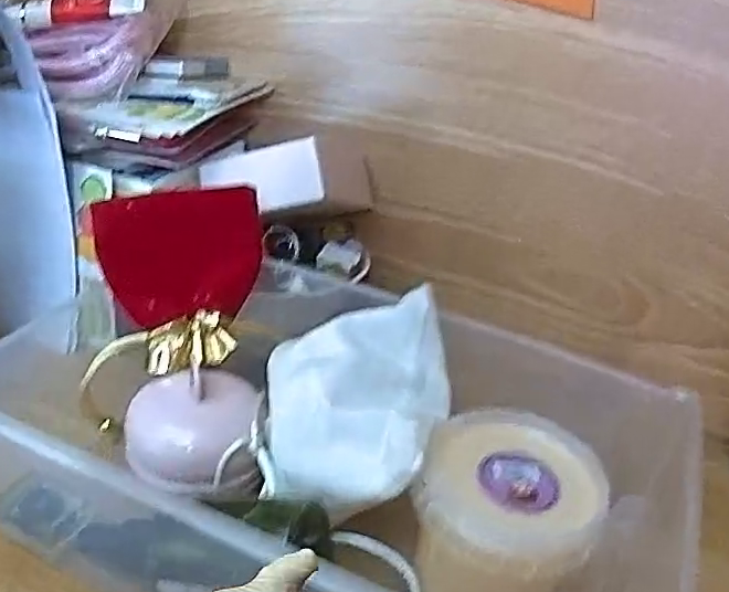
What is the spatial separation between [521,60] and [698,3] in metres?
0.105

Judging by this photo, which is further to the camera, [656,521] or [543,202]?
[543,202]

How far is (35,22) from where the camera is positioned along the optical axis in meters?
0.347

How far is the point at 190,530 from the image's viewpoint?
170 mm

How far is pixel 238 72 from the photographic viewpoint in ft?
1.335

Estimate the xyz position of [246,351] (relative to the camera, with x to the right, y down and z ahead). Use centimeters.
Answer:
(-5.3, 2.5, 30.2)

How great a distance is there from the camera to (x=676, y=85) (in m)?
0.325

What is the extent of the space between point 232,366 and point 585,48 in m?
0.247

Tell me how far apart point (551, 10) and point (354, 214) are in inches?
6.77

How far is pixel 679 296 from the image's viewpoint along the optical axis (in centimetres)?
36.4

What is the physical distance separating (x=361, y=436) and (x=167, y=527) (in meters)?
0.076

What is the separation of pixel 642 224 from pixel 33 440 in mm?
320

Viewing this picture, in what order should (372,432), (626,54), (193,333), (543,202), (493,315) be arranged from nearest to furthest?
(372,432) < (193,333) < (626,54) < (543,202) < (493,315)

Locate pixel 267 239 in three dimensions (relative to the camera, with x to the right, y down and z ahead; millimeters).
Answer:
(-50, -30, 360)

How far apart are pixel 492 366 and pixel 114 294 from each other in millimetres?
165

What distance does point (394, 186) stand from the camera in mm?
402

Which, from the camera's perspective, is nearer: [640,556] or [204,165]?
[640,556]

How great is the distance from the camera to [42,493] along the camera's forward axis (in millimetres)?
201

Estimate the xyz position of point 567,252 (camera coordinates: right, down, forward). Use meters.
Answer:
(0.116, -0.028, 0.380)

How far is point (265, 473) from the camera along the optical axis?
0.247 m

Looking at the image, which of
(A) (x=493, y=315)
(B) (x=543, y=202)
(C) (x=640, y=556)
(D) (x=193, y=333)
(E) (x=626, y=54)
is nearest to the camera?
(C) (x=640, y=556)

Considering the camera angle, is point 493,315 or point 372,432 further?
point 493,315

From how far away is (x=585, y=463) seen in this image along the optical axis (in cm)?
22.4
